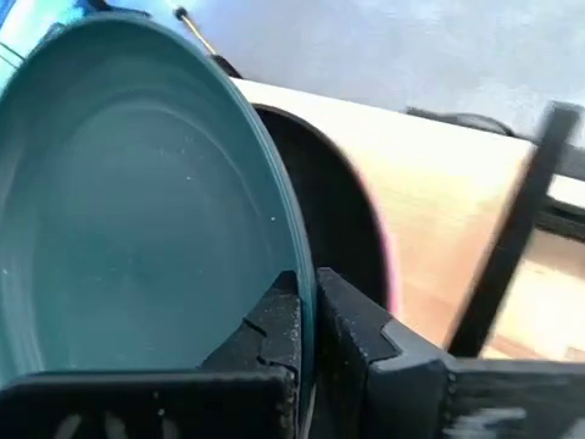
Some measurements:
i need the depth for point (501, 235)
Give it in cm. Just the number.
15.1
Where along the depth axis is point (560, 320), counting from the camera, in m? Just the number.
0.286
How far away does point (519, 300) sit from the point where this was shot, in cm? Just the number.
29.9
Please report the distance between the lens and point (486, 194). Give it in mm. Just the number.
187
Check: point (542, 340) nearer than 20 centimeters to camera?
no
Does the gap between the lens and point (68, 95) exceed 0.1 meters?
yes
